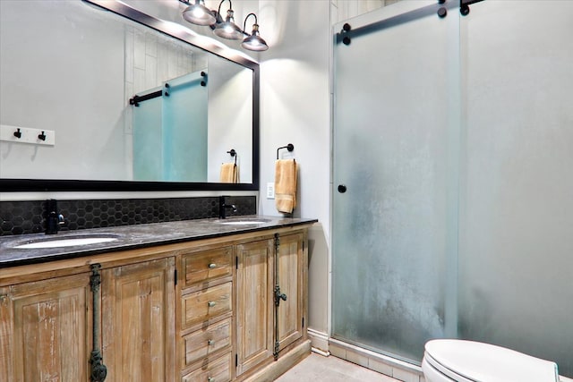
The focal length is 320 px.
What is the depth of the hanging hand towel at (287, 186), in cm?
223.6
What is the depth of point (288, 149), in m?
2.309
